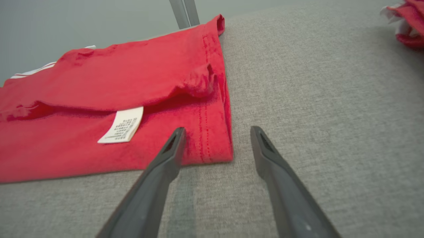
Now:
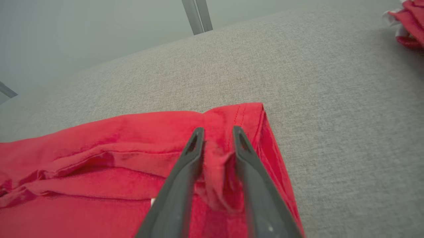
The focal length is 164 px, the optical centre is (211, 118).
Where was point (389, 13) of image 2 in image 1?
[387, 8]
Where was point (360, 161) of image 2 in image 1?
[363, 183]
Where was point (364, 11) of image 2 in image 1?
[358, 9]
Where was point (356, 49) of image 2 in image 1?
[352, 47]
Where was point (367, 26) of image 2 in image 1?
[362, 23]
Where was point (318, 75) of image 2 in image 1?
[311, 75]
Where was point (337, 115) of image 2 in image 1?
[333, 123]
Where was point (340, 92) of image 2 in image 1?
[336, 95]
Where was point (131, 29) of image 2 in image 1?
[112, 23]
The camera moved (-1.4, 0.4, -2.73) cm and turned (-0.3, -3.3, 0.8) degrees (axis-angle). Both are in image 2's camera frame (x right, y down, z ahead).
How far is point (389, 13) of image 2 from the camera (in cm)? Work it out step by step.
Match in image 1: (387, 8)
Lens distortion: too large to triangulate
Depth by eye ≈ 15.8 cm
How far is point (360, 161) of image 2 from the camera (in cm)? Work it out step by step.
Match in image 1: (363, 183)
Lens distortion: too large to triangulate
Depth by eye ≈ 10.6 cm
